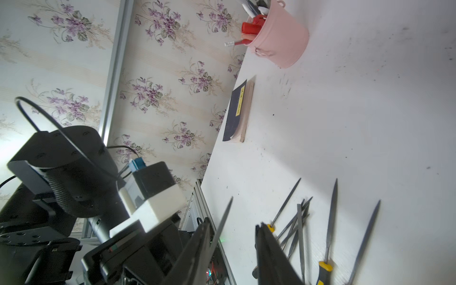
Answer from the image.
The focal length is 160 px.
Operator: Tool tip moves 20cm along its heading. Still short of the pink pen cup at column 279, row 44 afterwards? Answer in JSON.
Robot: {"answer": true}
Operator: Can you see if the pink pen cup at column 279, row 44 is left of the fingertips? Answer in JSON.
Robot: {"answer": false}
